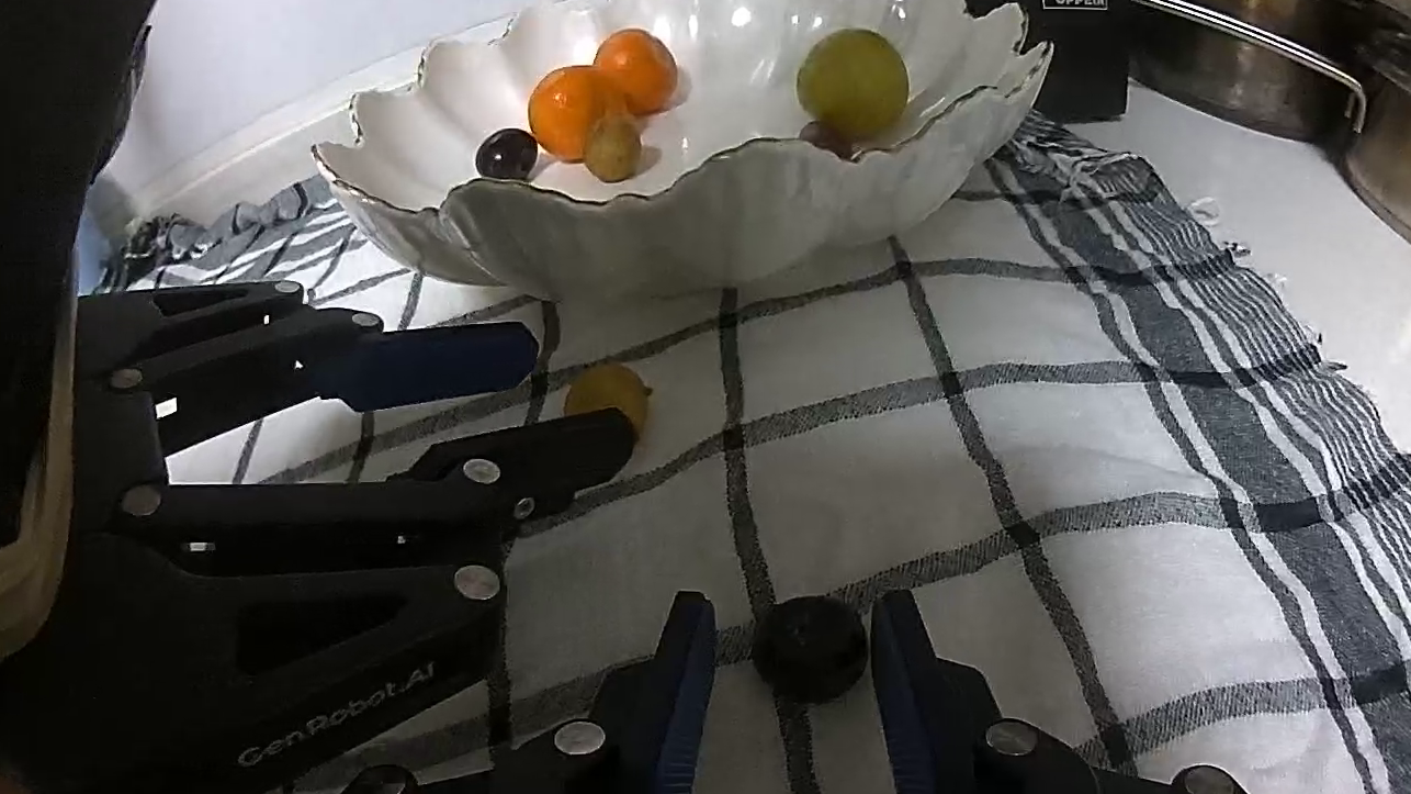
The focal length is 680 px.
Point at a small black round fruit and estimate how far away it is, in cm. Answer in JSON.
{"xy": [810, 650], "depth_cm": 12.2}
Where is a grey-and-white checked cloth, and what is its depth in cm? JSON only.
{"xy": [1047, 412], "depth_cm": 17.2}
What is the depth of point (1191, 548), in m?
0.140
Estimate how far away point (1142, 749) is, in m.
0.111
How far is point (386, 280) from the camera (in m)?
0.247
